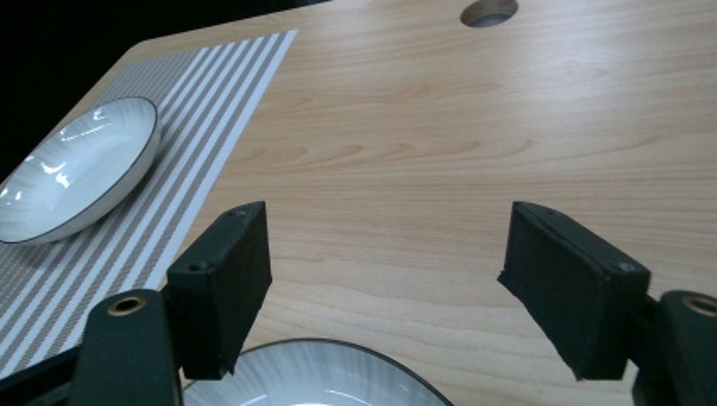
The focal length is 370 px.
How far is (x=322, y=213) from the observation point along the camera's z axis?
0.833 ft

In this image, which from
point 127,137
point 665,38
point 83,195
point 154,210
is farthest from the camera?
point 127,137

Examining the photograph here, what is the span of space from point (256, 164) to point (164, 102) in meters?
0.21

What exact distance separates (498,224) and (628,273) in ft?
0.48

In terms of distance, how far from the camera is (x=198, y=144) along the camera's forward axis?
1.164ft

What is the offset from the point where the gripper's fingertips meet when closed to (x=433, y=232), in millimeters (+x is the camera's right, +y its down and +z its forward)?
(36, 11, 106)

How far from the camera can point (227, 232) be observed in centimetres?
8.2

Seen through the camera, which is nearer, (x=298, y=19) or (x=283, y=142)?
(x=283, y=142)

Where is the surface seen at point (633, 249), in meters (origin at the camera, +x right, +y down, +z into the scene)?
(0.134, 0.023, 0.178)

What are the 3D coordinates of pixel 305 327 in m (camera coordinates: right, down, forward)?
(-0.030, 0.071, 0.209)

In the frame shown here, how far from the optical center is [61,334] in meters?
0.27

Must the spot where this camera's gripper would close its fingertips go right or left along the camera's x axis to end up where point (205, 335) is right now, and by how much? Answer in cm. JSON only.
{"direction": "left", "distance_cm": 3.8}

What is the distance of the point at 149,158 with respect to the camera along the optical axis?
0.34 m

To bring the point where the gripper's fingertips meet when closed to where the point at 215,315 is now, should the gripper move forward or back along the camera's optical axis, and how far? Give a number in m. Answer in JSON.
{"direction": "back", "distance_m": 0.044}

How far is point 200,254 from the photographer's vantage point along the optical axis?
0.238 ft

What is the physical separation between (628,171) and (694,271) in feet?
0.20

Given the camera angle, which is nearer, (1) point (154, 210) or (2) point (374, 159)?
(2) point (374, 159)

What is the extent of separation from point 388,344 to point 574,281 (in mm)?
133

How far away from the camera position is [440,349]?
18.0cm

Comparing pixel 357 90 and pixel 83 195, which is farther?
pixel 83 195

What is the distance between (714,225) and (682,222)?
12 mm

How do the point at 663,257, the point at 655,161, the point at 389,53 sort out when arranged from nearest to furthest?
1. the point at 663,257
2. the point at 655,161
3. the point at 389,53

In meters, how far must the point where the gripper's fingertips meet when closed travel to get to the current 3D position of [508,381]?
0.11

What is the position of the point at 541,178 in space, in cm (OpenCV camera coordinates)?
(10.8, -1.4, 21.6)

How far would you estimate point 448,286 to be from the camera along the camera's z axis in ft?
0.64

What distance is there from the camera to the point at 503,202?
8.46 inches
